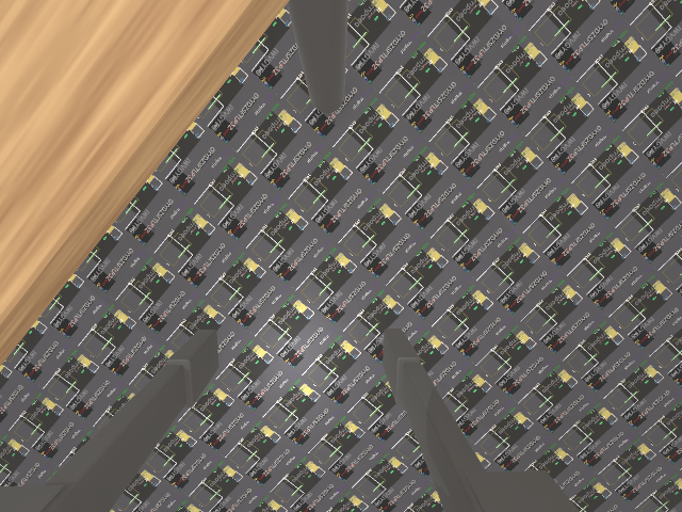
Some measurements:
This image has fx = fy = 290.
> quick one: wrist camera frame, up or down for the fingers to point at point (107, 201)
up
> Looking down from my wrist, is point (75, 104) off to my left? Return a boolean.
true
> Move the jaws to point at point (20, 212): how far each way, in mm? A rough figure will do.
154 to the left and 55 up
